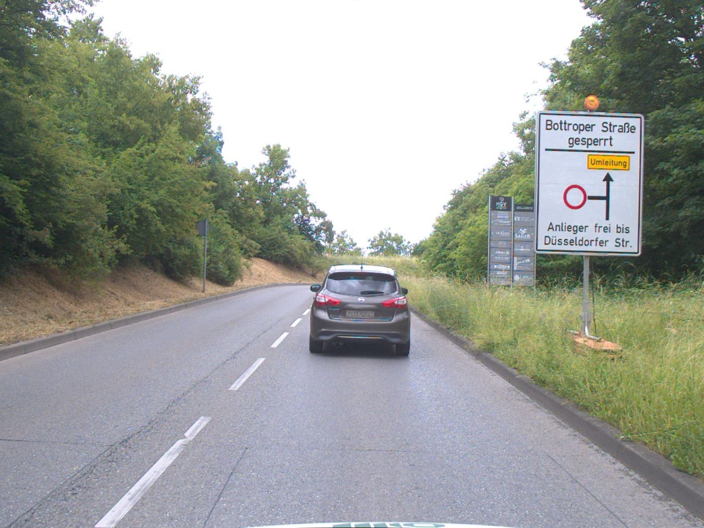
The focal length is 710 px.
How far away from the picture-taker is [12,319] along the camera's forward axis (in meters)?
14.4

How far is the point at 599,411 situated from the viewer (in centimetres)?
691

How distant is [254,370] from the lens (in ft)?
33.7

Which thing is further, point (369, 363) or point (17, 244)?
point (17, 244)

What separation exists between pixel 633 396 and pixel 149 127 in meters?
21.2

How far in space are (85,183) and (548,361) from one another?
1305 centimetres

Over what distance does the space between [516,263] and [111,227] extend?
1301 cm

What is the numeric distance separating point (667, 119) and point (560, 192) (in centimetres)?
933

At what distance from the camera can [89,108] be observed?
24779 millimetres

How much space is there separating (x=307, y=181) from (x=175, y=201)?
44432mm

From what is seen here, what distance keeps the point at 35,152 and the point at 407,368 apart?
9.29 m

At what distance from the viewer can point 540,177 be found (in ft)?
34.3

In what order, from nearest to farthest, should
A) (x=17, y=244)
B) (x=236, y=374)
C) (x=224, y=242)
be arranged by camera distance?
(x=236, y=374) → (x=17, y=244) → (x=224, y=242)

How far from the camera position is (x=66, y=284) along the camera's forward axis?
19.1 m

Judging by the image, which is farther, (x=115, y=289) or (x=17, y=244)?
(x=115, y=289)

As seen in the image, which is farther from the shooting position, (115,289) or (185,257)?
(185,257)

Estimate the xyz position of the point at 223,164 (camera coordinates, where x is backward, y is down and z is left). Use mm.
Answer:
(-44904, -6012, 8155)

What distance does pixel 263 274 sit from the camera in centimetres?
5311

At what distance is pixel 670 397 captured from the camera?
5.66 metres

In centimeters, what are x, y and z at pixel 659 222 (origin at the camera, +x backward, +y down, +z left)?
(-1941, -108, -841)

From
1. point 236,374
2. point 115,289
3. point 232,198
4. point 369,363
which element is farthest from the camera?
point 232,198

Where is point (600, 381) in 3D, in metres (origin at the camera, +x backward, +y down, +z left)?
(-7.18, 1.13, -2.51)

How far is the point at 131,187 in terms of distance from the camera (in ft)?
73.7
